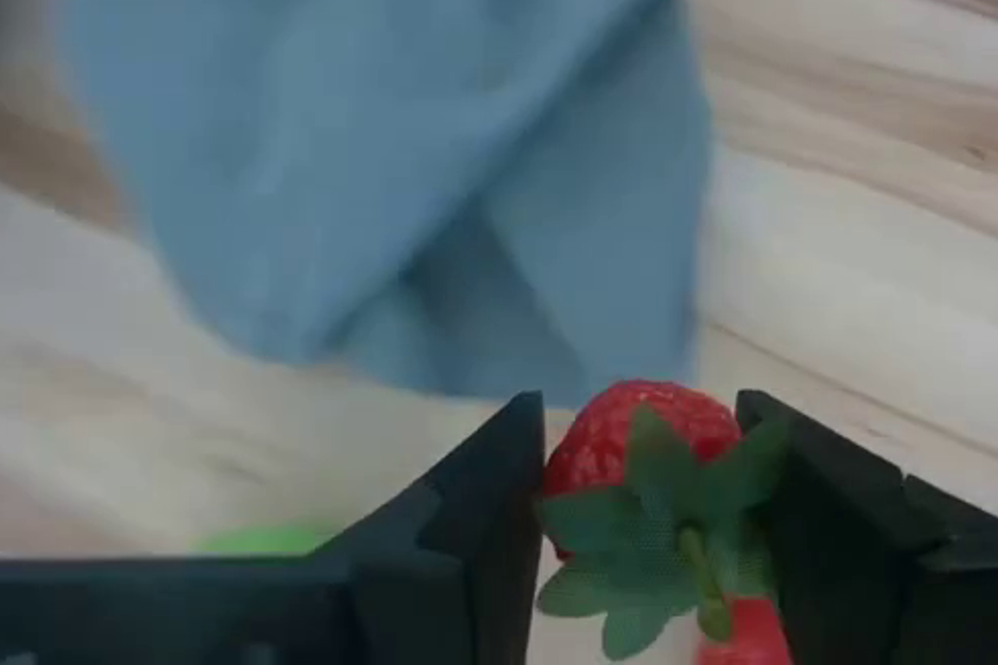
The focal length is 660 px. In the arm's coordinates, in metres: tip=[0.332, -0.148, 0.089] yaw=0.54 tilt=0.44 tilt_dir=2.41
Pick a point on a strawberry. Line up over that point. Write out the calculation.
Strawberry: pixel (635, 466)
Where the gripper would land: (641, 416)
Gap right in the image: about 0.000 m
Gap up in the image: about -0.004 m
Image right, in the arm's axes = (cos(yaw), sin(yaw)) = (cos(0.54), sin(0.54)) = (0.858, 0.514)
Image up, in the arm's axes = (-sin(yaw), cos(yaw)) = (-0.514, 0.858)
Move = gap right * image right + gap up * image up = 0.000 * (0.858, 0.514) + (-0.004) * (-0.514, 0.858) = (0.002, -0.003) m
Target = tip + move = (0.332, -0.148) + (0.002, -0.003) = (0.334, -0.151) m
Length of the move = sqrt(0.002^2 + (-0.003)^2) = 0.004 m
Lined up before the move (within 0.02 m)? 0.004 < 0.02, so yes
